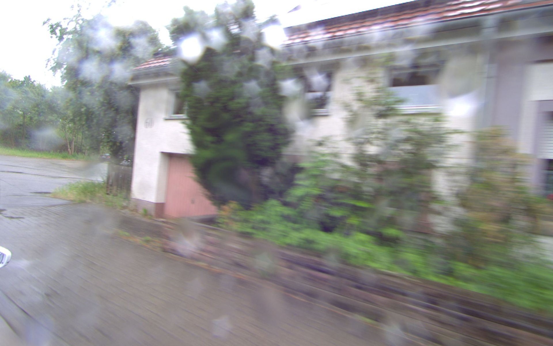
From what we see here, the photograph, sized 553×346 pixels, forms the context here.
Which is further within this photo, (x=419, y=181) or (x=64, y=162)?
(x=64, y=162)

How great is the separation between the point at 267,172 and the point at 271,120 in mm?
2186

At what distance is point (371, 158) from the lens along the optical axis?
422 centimetres

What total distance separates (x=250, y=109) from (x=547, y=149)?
450 cm

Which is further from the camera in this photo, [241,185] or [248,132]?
[241,185]

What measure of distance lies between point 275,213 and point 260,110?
1.52 m

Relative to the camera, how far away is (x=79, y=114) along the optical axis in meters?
9.50

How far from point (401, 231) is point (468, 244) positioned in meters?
0.78

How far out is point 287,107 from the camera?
461 centimetres

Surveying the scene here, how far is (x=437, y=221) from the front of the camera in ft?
15.2

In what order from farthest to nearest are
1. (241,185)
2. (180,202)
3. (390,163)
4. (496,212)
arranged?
(180,202) > (241,185) > (390,163) > (496,212)

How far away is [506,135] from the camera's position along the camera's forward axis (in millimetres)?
3368

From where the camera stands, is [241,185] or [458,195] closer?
[458,195]

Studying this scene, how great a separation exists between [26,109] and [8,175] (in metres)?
31.4

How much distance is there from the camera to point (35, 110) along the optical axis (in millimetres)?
32587

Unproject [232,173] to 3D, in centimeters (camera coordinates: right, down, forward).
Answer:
(-74, -11, 468)

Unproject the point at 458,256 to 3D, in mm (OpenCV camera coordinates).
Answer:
(2277, 910, 3569)

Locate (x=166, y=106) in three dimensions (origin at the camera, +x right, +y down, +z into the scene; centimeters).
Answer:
(-329, -211, 839)

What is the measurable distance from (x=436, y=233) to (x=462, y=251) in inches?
40.9

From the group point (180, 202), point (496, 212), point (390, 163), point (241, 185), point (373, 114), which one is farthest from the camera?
point (180, 202)

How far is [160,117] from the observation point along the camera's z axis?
27.8 ft

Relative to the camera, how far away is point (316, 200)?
13.8 ft

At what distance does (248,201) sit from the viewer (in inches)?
198
